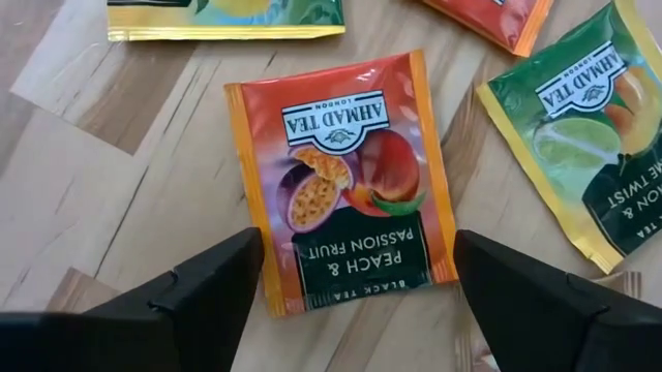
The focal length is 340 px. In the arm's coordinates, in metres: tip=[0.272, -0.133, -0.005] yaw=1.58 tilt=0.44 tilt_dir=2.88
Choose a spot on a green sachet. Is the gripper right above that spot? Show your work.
Green sachet: at (590, 134)
Going straight down, the gripper lands at: (364, 247)
Gap right in the picture ≈ 0.075 m
Gap up in the picture ≈ 0.036 m
Picture right, in the arm's axes = (cos(yaw), sin(yaw)) = (cos(1.58), sin(1.58)) = (-0.009, 1.000)
Picture up, in the arm's axes = (-sin(yaw), cos(yaw)) = (-1.000, -0.009)
Move = gap right · picture right + gap up · picture up = 0.075 · (-0.009, 1.000) + 0.036 · (-1.000, -0.009) = (-0.037, 0.075) m
Target = tip + move = (0.272, -0.133) + (-0.037, 0.075) = (0.235, -0.058) m
Length of the move = √((-0.037)² + 0.075²) = 0.084 m
Lined up (within 0.02 m)? 0.084 ≥ 0.02, so no
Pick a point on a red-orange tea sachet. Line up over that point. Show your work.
Red-orange tea sachet: at (347, 181)
Going straight down, the gripper lands at: (364, 247)
Gap right in the picture ≈ -0.007 m
Gap up in the picture ≈ 0.021 m
Picture right, in the arm's axes = (cos(yaw), sin(yaw)) = (cos(1.58), sin(1.58)) = (-0.009, 1.000)
Picture up, in the arm's axes = (-sin(yaw), cos(yaw)) = (-1.000, -0.009)
Move = gap right · picture right + gap up · picture up = -0.007 · (-0.009, 1.000) + 0.021 · (-1.000, -0.009) = (-0.021, -0.007) m
Target = tip + move = (0.272, -0.133) + (-0.021, -0.007) = (0.251, -0.140) m
Length of the move = √((-0.021)² + (-0.007)²) = 0.022 m
Lined up to begin with (within 0.02 m)? 0.022 ≥ 0.02, so no
